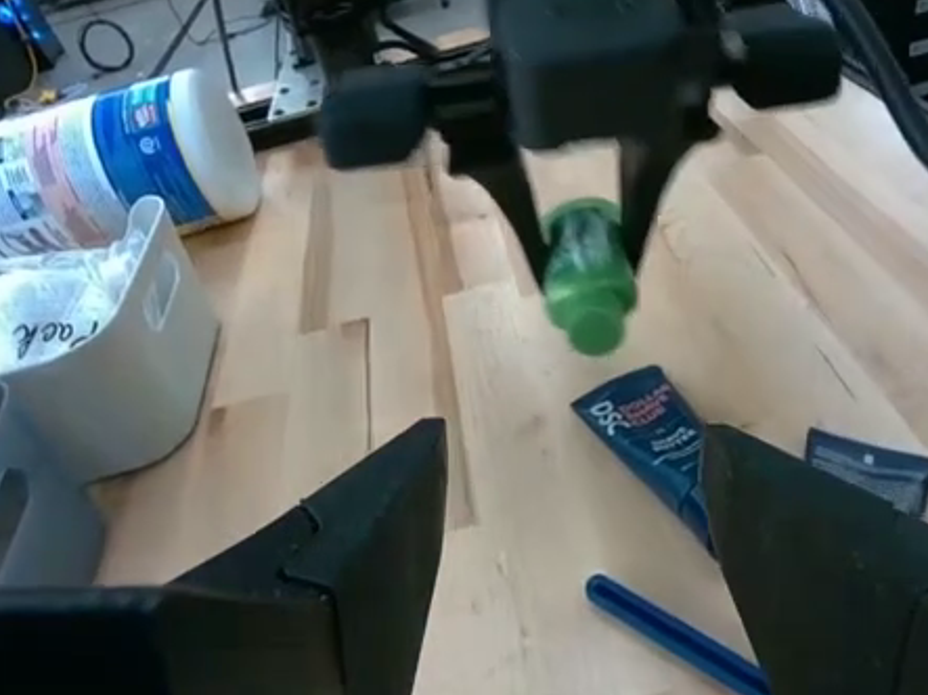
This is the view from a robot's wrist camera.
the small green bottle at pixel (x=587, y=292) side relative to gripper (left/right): Right
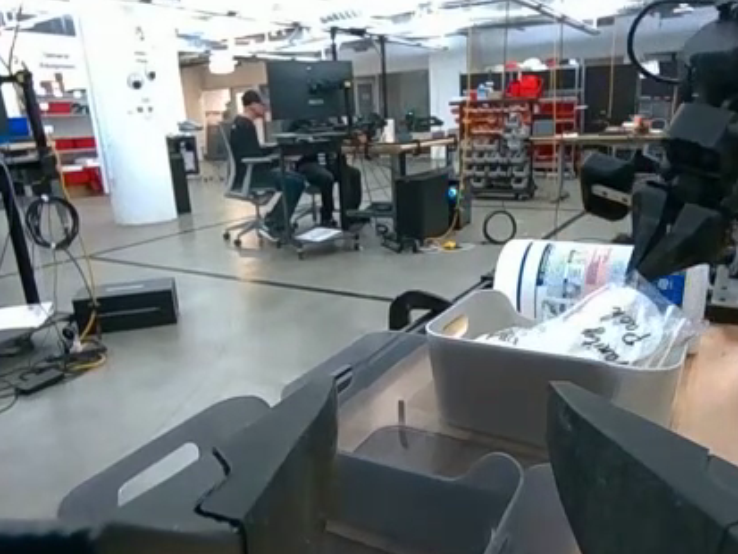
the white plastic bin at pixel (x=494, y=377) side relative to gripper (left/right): Right
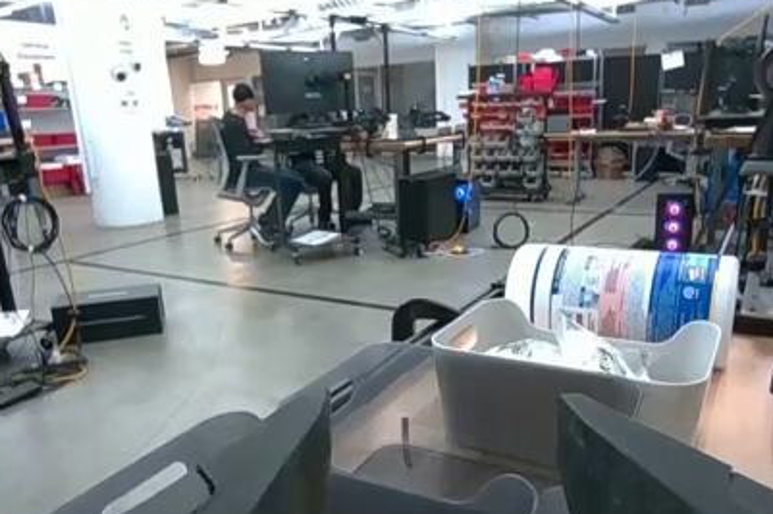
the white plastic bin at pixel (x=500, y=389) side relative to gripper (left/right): Right
